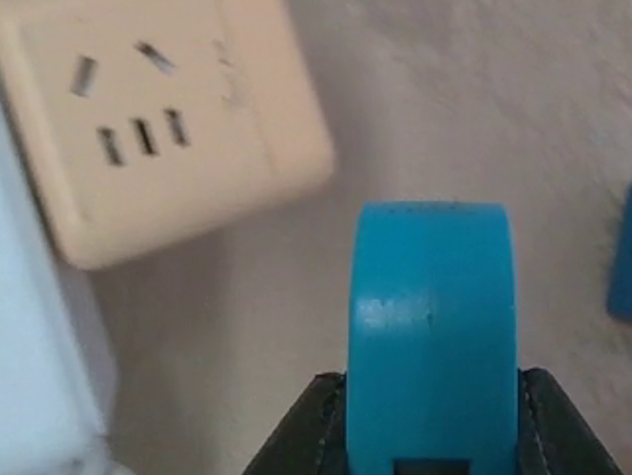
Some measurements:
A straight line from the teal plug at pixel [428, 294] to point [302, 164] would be 3.2 in long.
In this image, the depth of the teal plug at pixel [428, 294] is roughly 3.5 in.
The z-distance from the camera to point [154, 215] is 6.2 in.
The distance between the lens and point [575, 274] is 11.6 in.
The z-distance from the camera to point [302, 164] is 6.6 in.
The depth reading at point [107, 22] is 6.1 in.
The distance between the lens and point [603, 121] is 12.1 in.
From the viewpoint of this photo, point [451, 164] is 11.0 in away.
